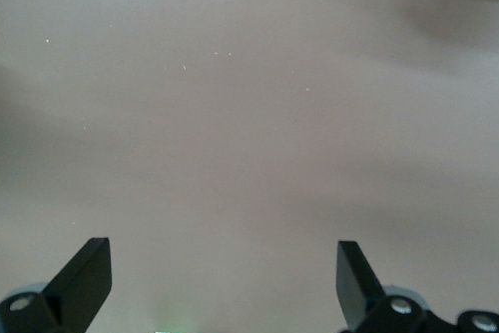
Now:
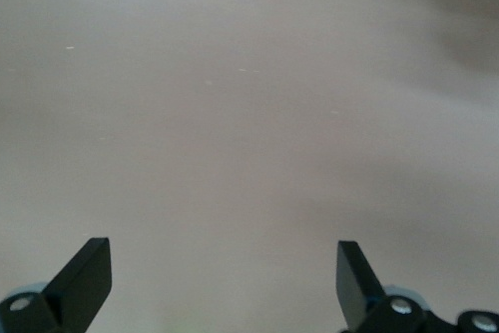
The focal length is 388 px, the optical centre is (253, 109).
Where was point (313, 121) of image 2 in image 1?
[288, 100]
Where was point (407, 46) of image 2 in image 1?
[374, 22]
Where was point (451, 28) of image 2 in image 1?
[415, 2]
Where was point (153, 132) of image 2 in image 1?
[133, 119]
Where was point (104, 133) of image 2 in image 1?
[85, 123]
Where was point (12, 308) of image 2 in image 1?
on the gripper
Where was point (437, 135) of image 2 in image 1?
[408, 107]
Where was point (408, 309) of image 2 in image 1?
on the gripper
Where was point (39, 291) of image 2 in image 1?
on the gripper
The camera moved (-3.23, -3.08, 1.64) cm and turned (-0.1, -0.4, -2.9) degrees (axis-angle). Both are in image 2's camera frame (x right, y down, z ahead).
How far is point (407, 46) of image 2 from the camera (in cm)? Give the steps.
Match in image 1: (374, 22)
Lens distortion: small
With the camera's turn undone = (374, 22) rotated by (0.1, 0.4, 2.9) degrees = (381, 27)
Shift in x = 381 - 407 = -26 px
Pixels from centre = 381 - 253 = 128 px
Depth = (focal length * move right - pixels from centre * move ahead) / shift = (388 * (-3.23) - 128 * 1.64) / (-26) = (-1253.24 - 209.92) / (-26) = -1463.16 / (-26) = 56.3 cm
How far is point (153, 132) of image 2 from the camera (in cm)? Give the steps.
Match in image 1: (133, 119)
Lens distortion: small
With the camera's turn undone = (133, 119) rotated by (0.1, 0.4, 2.9) degrees = (136, 112)
Shift in y = 112 - 132 = -20 px
Pixels from centre = 112 - 109 = 3 px
Depth = (focal length * move down - pixels from centre * move ahead) / shift = (388 * (-3.08) - 3 * 1.64) / (-20) = (-1195.04 - 4.92) / (-20) = -1199.96 / (-20) = 60.0 cm
